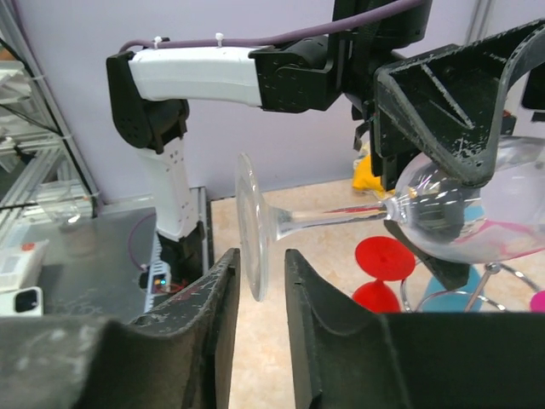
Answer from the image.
Operator: Is the spot at pixel <510, 120> more remote from the camera than the spot at pixel <63, 176>?
Robot: Nope
Operator: I want the depth gap: how far behind the spot at pixel <179, 111> is the spot at pixel <129, 181>? Spell it out.
Robot: Forty-three centimetres
Operator: camera to the spot at pixel <313, 233> distance pls
Spell it out.
Robot: Eighty centimetres
Operator: does the spot at pixel <48, 247> sit closer to the lens than the spot at pixel <513, 251> does
Robot: Nope
